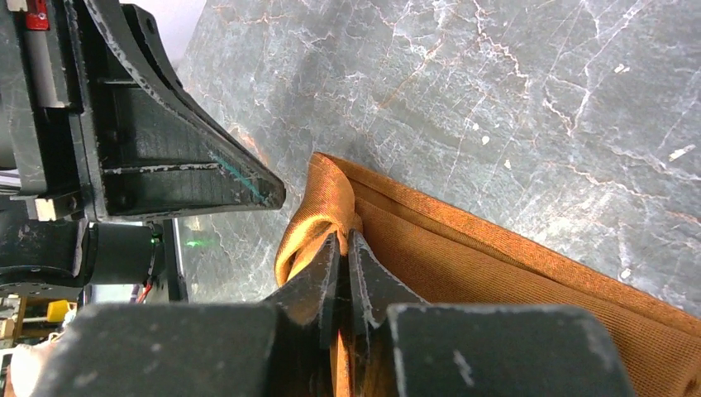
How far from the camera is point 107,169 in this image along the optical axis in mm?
155

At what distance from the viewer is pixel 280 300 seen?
0.080m

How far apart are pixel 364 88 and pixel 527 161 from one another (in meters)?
0.098

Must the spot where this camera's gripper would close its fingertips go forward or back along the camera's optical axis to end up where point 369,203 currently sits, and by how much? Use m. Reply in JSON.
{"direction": "forward", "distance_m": 0.019}

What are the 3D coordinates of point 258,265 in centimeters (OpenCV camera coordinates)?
(-6.2, 4.5, 24.7)

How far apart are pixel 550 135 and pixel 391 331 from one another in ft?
0.370

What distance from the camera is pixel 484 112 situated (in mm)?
138

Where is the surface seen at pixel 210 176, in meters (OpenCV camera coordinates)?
(-0.067, -0.011, 0.174)

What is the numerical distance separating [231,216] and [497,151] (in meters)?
0.218

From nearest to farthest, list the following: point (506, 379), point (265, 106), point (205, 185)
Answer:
point (506, 379)
point (205, 185)
point (265, 106)

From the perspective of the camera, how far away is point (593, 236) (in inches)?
4.18

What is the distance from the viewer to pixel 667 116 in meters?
0.098

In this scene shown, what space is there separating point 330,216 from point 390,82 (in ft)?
0.252

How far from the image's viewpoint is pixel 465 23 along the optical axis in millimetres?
150

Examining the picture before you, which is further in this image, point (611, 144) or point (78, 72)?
point (78, 72)

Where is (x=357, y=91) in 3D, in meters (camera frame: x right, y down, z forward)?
(0.005, -0.059, 0.195)

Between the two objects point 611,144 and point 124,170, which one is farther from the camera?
point 124,170

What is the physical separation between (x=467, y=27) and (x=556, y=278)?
105 mm

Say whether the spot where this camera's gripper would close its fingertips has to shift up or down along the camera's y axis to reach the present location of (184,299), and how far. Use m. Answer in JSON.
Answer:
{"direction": "down", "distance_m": 0.078}

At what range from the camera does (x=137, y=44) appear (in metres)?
0.161

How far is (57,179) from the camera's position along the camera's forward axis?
0.147m

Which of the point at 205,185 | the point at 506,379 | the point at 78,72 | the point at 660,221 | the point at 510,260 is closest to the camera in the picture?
the point at 506,379

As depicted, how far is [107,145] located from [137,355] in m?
0.158

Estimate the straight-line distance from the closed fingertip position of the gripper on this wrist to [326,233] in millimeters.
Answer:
8

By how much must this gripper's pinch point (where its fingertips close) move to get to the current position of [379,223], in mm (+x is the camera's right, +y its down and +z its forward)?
(16, -6, 13)

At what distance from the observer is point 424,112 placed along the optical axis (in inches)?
6.29

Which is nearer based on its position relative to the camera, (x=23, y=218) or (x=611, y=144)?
(x=611, y=144)
